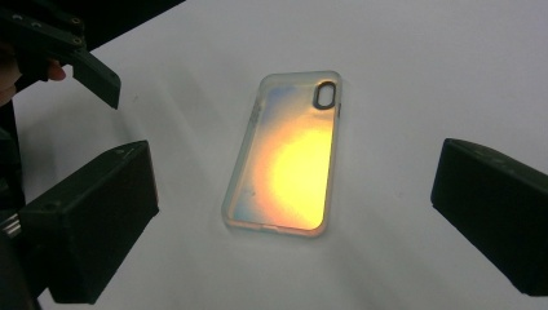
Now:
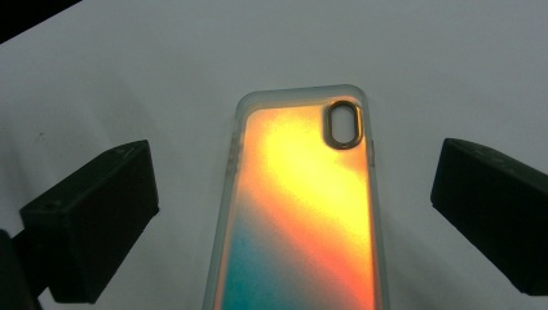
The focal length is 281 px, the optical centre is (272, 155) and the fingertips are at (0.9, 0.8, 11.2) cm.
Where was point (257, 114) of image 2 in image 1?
[273, 88]
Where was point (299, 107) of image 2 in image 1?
[299, 85]
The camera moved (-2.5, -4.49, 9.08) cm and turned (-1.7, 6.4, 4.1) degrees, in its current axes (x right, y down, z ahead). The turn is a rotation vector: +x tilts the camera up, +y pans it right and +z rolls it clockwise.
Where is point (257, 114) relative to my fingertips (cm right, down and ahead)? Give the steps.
In image 1: (273, 88)
Lens distortion: small
Corrected for the turn = (273, 88) rotated by (1.7, -6.4, -4.1) degrees = (236, 80)
Parallax in y = 80 - 114 = -34 px
Pixels from centre = 80 - 155 = -75 px
Depth = (focal length * move down - pixels from centre * move ahead) / parallax = (281 * (-4.49) - (-75) * 9.08) / (-34) = (-1261.69 - (-681)) / (-34) = -580.69 / (-34) = 17.1 cm
Right of the camera = (x - centre x) * depth / focal length = (257 - 272) * 17.1 / 281 = -0.9 cm
Down from the camera = (y - centre y) * depth / focal length = (114 - 155) * 17.1 / 281 = -2.5 cm
From the fingertips = (right, down, depth) - fingertips = (-0.9, -2.5, 17.1) - (0.9, 0.8, 11.2) = (-1.8, -3.3, 5.9) cm
Between the fingers? no
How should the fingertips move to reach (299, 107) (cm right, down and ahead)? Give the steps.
In image 1: (299, 85)
Lens distortion: small
Corrected for the turn = (299, 85) rotated by (1.7, -6.4, -4.1) degrees = (262, 76)
Parallax in x = 262 - 299 = -37 px
Pixels from centre = 262 - 272 = -10 px
Depth = (focal length * move right - pixels from centre * move ahead) / parallax = (281 * (-2.5) - (-10) * 9.08) / (-37) = (-702.5 - (-90.8)) / (-37) = -611.7 / (-37) = 16.5 cm
Right of the camera = (x - centre x) * depth / focal length = (299 - 272) * 16.5 / 281 = 1.6 cm
Down from the camera = (y - centre y) * depth / focal length = (107 - 155) * 16.5 / 281 = -2.8 cm
From the fingertips = (right, down, depth) - fingertips = (1.6, -2.8, 16.5) - (0.9, 0.8, 11.2) = (0.7, -3.6, 5.3) cm
Between the fingers? no
